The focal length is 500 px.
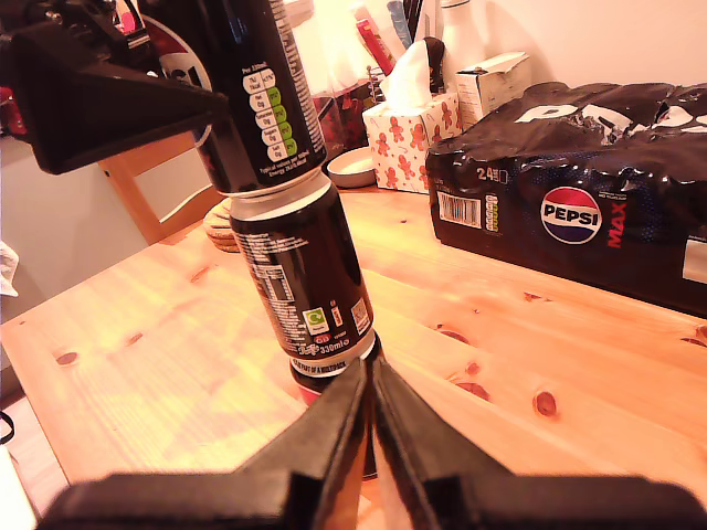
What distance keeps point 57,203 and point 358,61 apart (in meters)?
1.162

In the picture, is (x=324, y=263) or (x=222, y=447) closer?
(x=324, y=263)

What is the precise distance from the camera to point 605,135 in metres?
0.489

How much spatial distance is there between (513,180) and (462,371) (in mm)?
199

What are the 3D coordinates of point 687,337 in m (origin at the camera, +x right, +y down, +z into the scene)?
(0.263, 0.056, 0.405)

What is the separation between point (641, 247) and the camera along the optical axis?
1.397 feet

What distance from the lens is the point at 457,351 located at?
0.454 meters

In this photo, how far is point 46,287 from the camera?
1.588m

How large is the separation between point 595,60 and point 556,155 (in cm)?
27.4

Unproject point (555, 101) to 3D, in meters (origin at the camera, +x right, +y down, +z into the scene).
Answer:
(0.233, -0.200, 0.603)

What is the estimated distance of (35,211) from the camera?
151.8 centimetres

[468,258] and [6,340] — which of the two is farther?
[6,340]

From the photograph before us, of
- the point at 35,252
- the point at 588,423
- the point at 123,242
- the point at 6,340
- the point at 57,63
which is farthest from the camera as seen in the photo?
the point at 123,242

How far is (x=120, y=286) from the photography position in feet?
2.436

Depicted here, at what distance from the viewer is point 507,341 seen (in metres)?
0.449

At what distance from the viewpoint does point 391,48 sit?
76.3cm

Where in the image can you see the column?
[298, 275]

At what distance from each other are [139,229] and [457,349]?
0.626 metres
